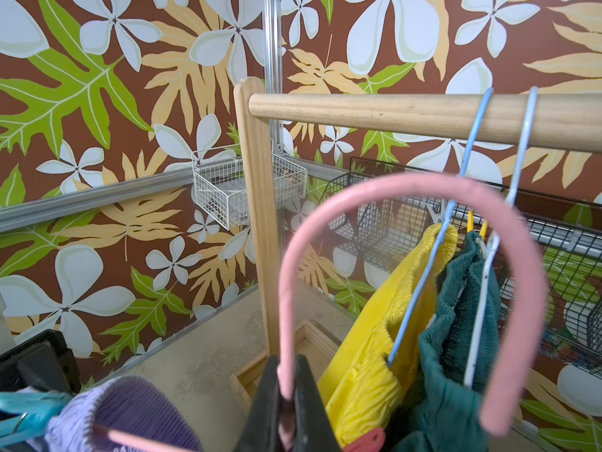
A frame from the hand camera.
Is the spot at (348, 146) or is the spot at (335, 306) the farther one from the camera?
spot at (335, 306)

Range to the spot at (192, 95)? Give it in centimeters. Leave out the unit.
57.1

Please identify which of the spot at (72, 272) and the spot at (245, 293) is nearest the camera.
spot at (72, 272)

What's the spatial distance between the spot at (220, 14) and the spot at (72, 272)? Give it in centimeters. Leave out the unit.
61.8

What depth would a depth sensor at the camera report for the spot at (220, 14)? Give it in centimeters. Leave out the unit.
56.5

How far does the spot at (243, 217) lie from the point of view of this shot? Give it in centimeters. Leave out the unit.
58.3

